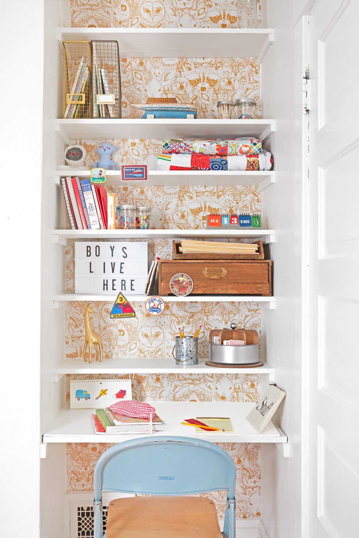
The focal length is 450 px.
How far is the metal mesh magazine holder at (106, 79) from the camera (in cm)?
200.0
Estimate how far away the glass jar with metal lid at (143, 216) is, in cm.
204.5
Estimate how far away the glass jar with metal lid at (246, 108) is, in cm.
208.6
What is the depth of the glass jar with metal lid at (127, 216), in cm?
202.3
